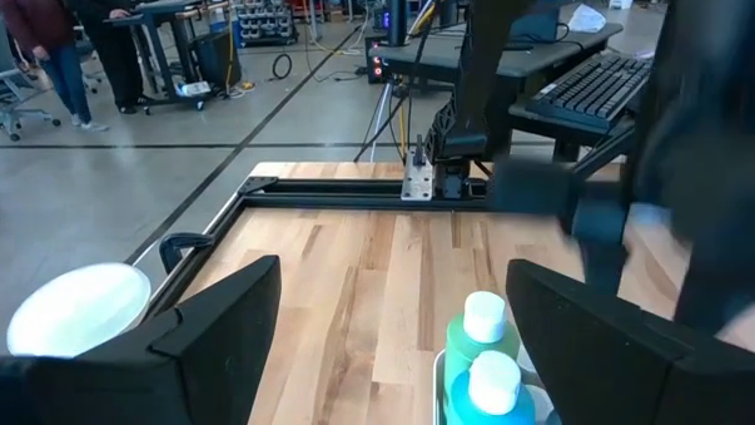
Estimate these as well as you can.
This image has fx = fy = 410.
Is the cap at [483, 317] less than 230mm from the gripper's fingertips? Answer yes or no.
Yes
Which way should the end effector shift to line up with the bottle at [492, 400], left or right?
Right
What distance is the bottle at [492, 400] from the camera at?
222mm
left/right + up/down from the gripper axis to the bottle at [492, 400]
64mm right / 123mm down
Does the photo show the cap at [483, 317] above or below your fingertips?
Below
